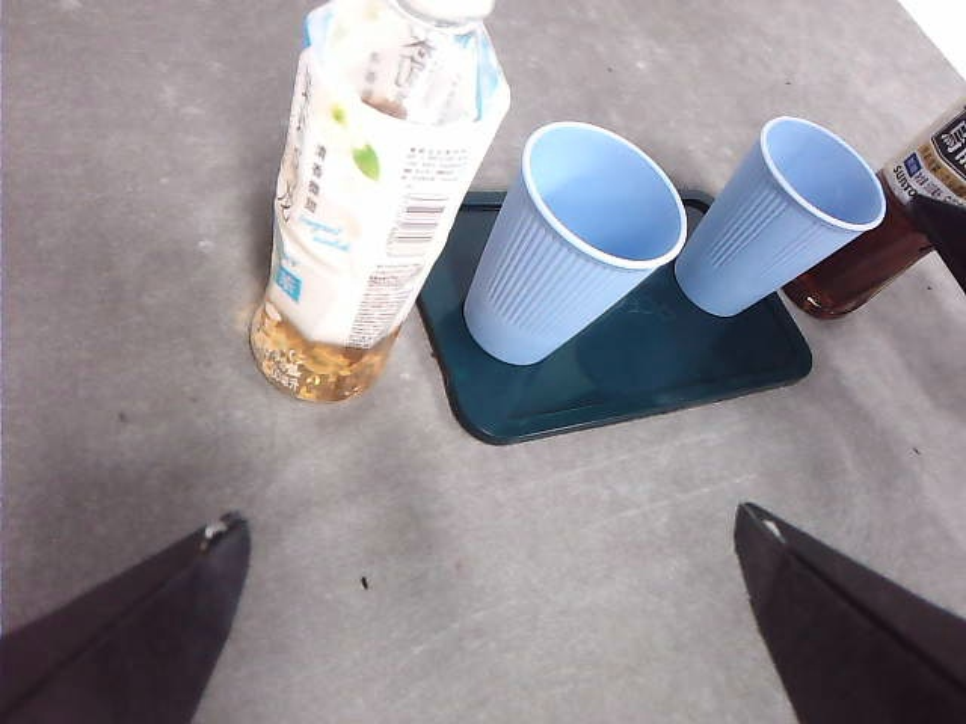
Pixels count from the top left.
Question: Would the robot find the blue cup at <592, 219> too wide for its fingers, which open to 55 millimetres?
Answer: yes

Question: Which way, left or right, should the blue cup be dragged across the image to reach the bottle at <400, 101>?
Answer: left

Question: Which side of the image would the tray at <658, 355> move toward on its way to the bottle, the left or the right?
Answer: left

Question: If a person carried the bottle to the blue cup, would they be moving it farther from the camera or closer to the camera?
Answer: farther

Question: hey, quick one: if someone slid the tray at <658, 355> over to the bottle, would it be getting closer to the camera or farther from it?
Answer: closer

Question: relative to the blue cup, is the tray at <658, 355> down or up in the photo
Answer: down

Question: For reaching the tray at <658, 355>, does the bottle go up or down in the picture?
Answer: down

